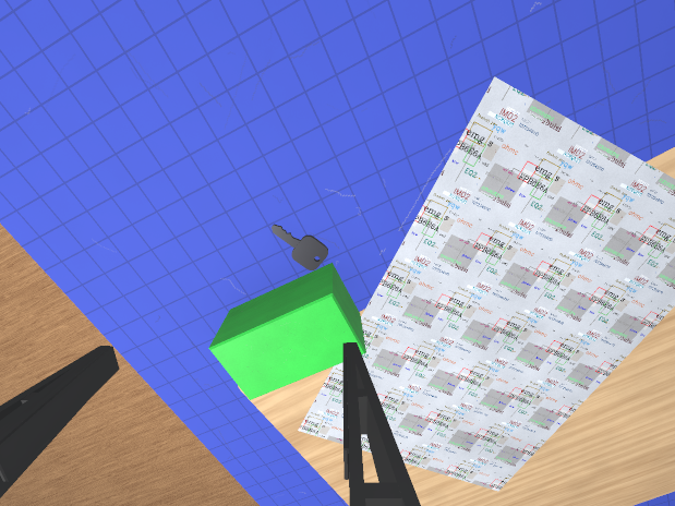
how about the block at pixel x=288, y=333, is it farther than 0.32 meters from the camera No
how about the key at pixel x=303, y=248, is it farther than 0.3 meters from the camera No
how about the surface at x=53, y=303, is it farther than 2.1 meters from the camera No
how about the surface at x=189, y=493, is it farther than 3.7 meters from the camera No
how about the surface at x=17, y=244, is it farther than 0.5 meters from the camera Yes
how about the surface at x=169, y=172, is it farther than 0.46 meters from the camera No
What distance separates the surface at x=98, y=294 from the camera? 0.223 meters
Find the depth of the surface at x=388, y=351. 0.245 meters
